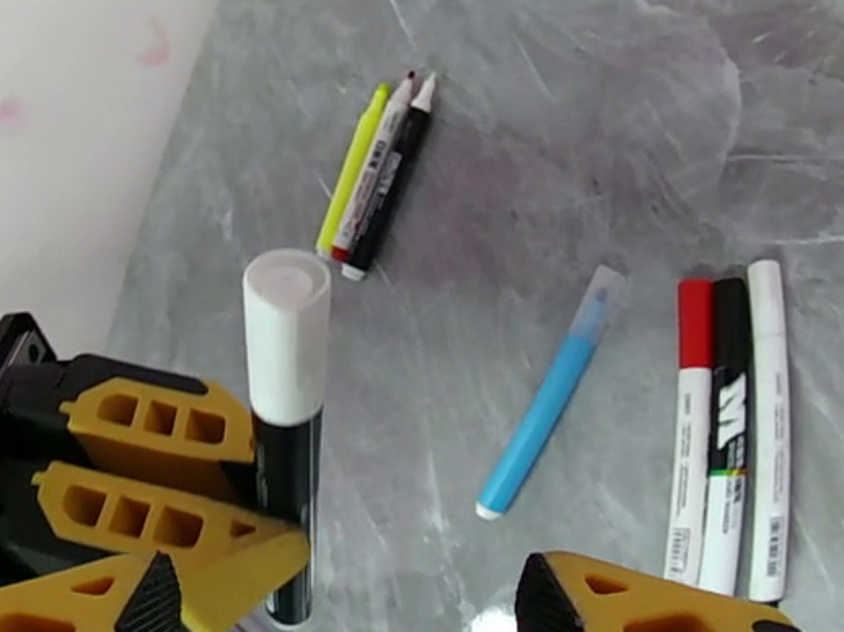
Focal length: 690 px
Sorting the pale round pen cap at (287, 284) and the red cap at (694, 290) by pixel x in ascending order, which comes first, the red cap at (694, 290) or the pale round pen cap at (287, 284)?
the pale round pen cap
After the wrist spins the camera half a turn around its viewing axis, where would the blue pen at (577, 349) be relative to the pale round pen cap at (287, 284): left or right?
left
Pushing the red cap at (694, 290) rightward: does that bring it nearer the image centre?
no
